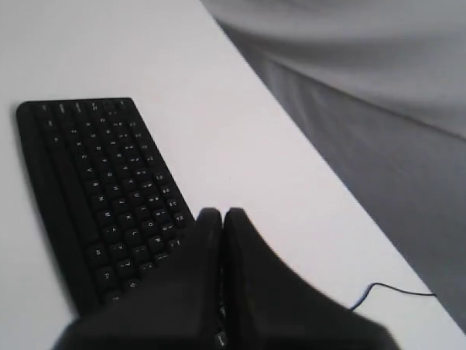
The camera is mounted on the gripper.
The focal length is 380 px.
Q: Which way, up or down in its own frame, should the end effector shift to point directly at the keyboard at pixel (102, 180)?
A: down
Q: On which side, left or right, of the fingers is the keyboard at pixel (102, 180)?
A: left
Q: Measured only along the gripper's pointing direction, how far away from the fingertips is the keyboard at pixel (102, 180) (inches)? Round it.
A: 11 inches
